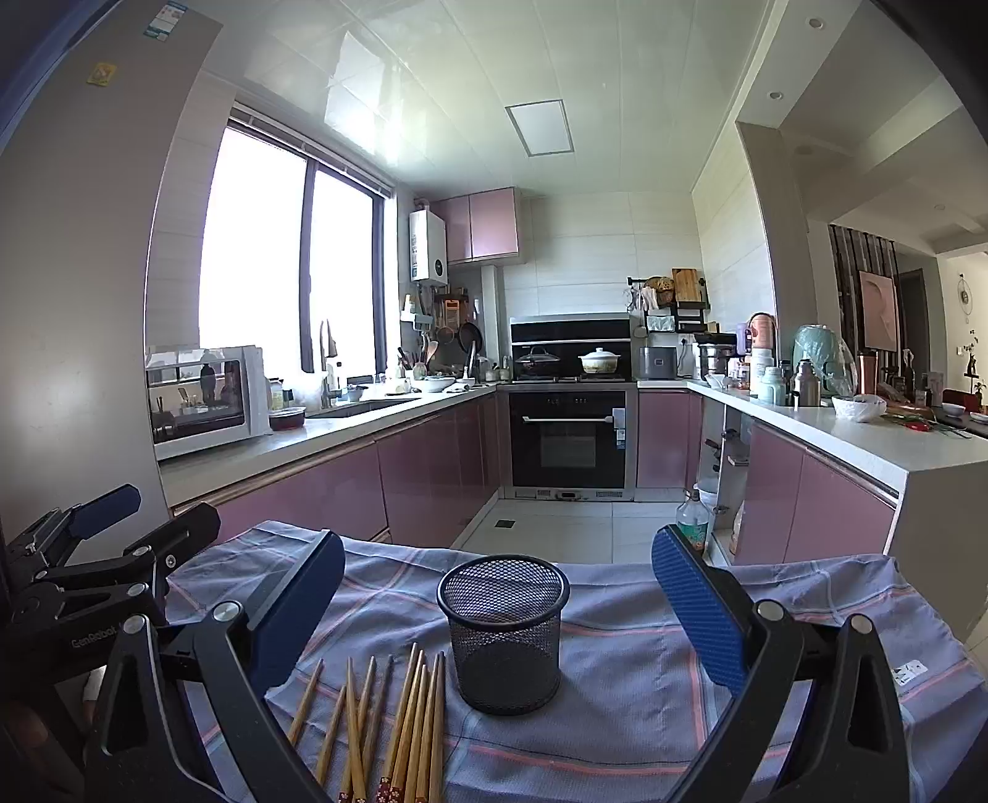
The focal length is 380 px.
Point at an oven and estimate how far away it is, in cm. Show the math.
Position in the image: (571, 447)
Opposite edges: (510, 441), (635, 441)
Span in the image = 635 − 510 = 125 px
Actual span ≈ 82.7 cm
Distance = focal length × actual span ÷ span in the image = 380 × 82.7 ÷ 125 = 251.4 cm
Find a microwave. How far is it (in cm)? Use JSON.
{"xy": [207, 397], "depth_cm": 73.1}
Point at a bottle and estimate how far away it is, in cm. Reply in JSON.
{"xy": [691, 514], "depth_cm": 159.9}
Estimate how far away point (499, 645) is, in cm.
20.9
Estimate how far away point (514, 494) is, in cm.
261.7
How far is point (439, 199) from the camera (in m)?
2.645
